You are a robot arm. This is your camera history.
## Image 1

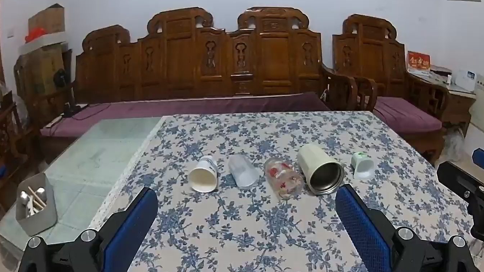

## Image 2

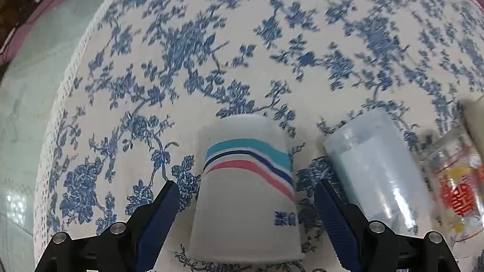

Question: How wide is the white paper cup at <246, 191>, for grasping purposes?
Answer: 0.056 m.

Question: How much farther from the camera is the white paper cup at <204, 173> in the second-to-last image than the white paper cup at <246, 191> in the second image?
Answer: 0.402 m.

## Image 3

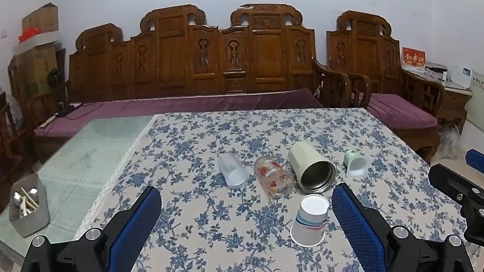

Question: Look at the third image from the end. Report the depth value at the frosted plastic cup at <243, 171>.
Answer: 0.546 m.

